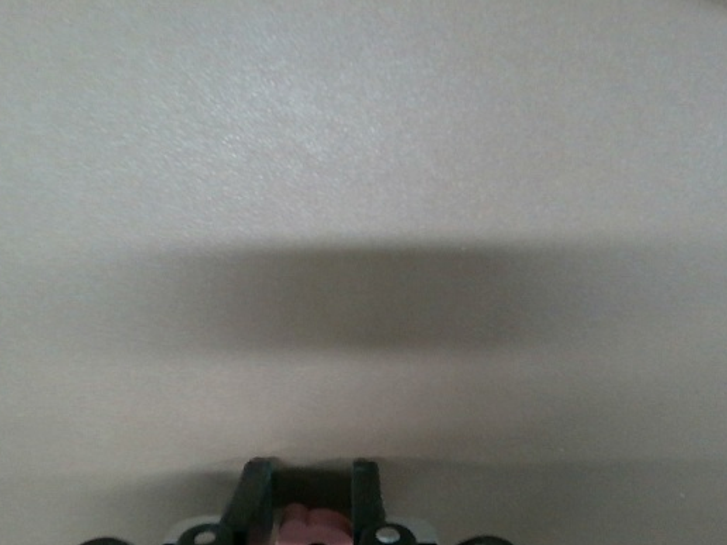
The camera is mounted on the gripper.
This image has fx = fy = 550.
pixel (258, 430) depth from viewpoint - 0.155 meters
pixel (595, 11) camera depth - 0.145 meters
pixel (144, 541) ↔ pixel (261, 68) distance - 0.140 meters
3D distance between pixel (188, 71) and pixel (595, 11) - 0.107 meters
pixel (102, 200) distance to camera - 0.146 meters
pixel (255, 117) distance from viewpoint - 0.145 meters
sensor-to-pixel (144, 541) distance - 0.157 meters
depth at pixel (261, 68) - 0.144 meters
